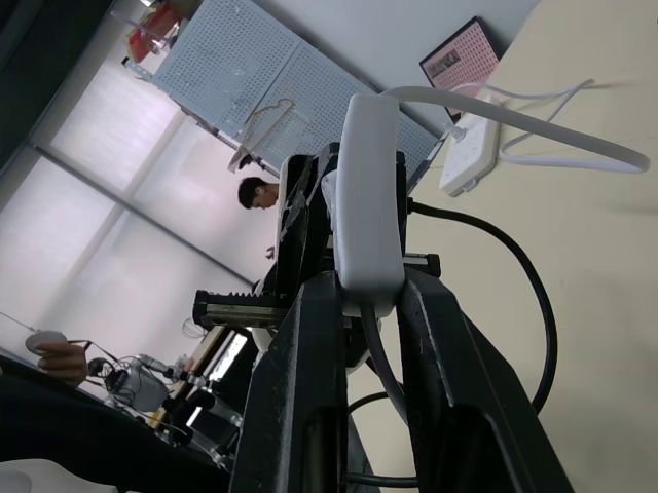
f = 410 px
In this photo, does the switch at 371,195 lie less than 4 cm from the point the shot was taken from?
Options: No | Yes
Answer: No
How far is the spot at 341,415 away from the spot at 418,321?
Options: 8.7 cm | 4.4 cm | 1.1 cm | 2.2 cm
Answer: 2.2 cm
Is the spot at 625,342 nearer to the camera than the spot at 341,415, or the other way round?
Options: the spot at 341,415 | the spot at 625,342
Answer: the spot at 341,415
Depth estimate for the spot at 490,362, please.
Options: 3.1 cm | 6.7 cm | 1.4 cm
Answer: 6.7 cm
The spot at 380,365 or the spot at 471,34: which one is nearer the camera?
Options: the spot at 471,34 | the spot at 380,365
Answer: the spot at 380,365
